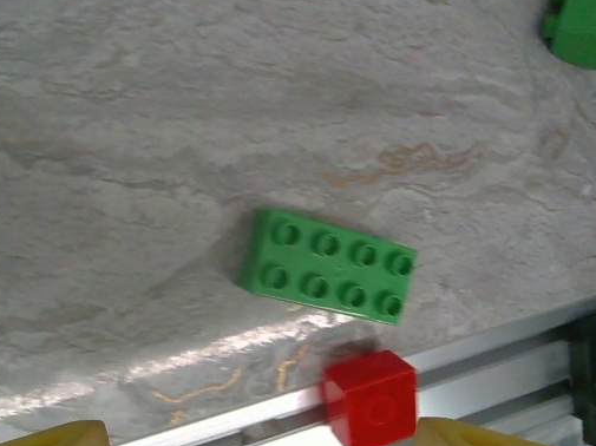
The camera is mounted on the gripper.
Query: Which way should the gripper move sideways to back away from the red lego seen at x=368, y=388, left or right, from the camera's view?
Result: Left.
Query: If the gripper shifted slightly right, as seen from its camera, would its distance to the red lego seen at x=368, y=388 become larger or smaller?
Result: Smaller.
